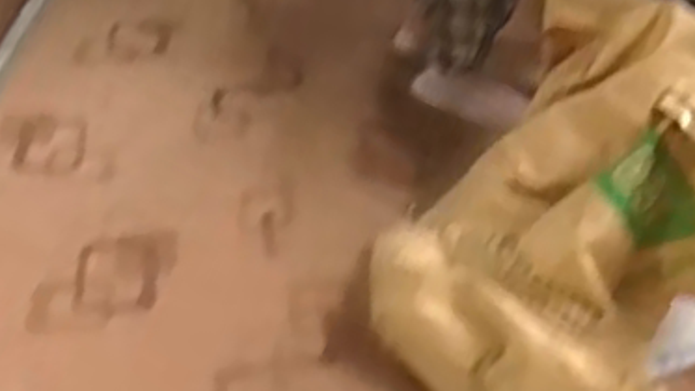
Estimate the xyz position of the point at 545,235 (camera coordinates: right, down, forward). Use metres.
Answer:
(0.314, 0.063, 1.746)

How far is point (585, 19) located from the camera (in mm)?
1956

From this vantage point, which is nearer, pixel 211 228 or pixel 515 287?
pixel 515 287

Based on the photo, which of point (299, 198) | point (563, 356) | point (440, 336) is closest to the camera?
point (563, 356)

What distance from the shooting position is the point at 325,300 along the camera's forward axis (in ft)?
6.43

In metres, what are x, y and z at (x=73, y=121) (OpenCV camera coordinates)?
(-0.568, -0.153, 2.249)

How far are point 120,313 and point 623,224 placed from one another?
0.87 meters

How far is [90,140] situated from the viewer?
7.267 ft

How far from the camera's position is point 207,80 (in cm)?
247.0

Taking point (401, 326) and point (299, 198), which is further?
point (299, 198)

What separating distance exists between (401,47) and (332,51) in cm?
16.9

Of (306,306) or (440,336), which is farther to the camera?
(306,306)

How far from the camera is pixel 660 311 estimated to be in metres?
1.78

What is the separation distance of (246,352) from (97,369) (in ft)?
0.82

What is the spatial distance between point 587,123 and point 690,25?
24.5 cm

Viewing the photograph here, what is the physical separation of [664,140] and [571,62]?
0.38 meters

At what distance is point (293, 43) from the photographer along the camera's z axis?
264.2cm

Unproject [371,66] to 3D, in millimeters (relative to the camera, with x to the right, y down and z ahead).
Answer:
(57, -308, 2573)

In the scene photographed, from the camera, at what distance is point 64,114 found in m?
2.26

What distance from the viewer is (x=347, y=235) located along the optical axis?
208.3cm

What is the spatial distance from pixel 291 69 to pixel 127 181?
56.6cm

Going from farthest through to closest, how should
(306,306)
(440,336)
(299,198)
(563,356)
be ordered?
(299,198) → (306,306) → (440,336) → (563,356)

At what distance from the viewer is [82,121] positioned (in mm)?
2255
